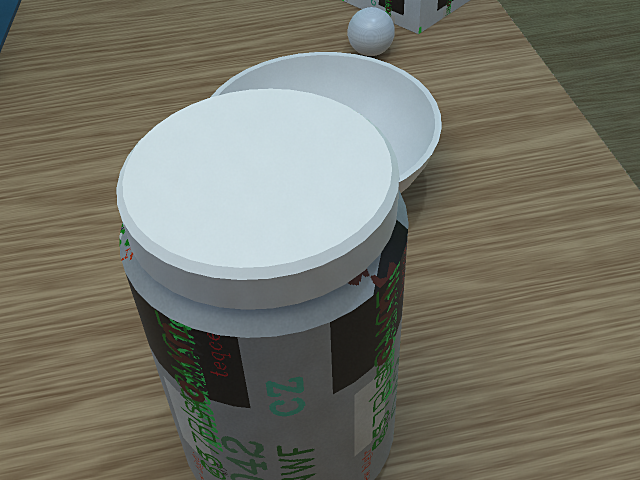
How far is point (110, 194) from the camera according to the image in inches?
15.55

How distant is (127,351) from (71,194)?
110 millimetres

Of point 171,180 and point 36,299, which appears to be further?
point 36,299

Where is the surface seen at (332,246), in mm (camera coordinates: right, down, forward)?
(3, 2, 182)

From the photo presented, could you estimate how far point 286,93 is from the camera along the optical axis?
0.225 meters

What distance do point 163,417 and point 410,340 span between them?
106 mm

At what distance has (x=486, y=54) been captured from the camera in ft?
1.546

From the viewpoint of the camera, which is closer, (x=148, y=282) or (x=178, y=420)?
(x=148, y=282)

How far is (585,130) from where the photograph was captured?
0.418m

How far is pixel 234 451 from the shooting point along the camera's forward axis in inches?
9.22

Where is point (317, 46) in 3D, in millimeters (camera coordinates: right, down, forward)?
(-2, -122, 484)

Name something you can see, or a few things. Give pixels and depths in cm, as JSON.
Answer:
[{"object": "ball", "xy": [371, 31], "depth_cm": 45.3}]

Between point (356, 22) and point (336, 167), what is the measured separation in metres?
0.278

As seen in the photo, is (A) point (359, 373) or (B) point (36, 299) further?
(B) point (36, 299)

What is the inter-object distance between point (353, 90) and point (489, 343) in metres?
0.162

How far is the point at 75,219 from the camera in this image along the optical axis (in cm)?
38.3

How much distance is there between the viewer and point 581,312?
333 millimetres

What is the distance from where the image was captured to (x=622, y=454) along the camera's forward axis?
0.286 meters
